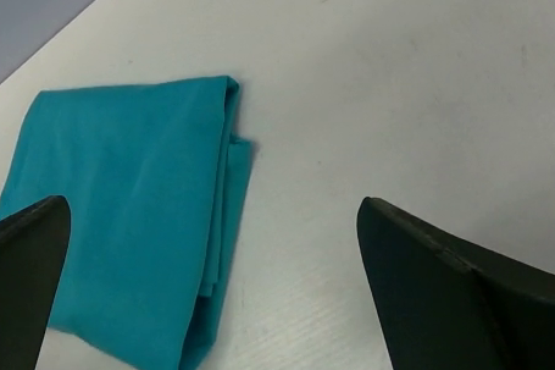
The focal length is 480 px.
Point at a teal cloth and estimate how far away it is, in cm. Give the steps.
Location: (149, 165)
Opposite edges: (91, 343), (143, 86)
Span in the image = sqrt((143 - 91)^2 + (343 - 86)^2) = 262 px
True span ≈ 20.3 cm
Depth = focal length * true span / span in the image = 480 * 20.3 / 262 = 37.2 cm
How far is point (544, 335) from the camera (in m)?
0.06
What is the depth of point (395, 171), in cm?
30.9
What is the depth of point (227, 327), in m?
0.33
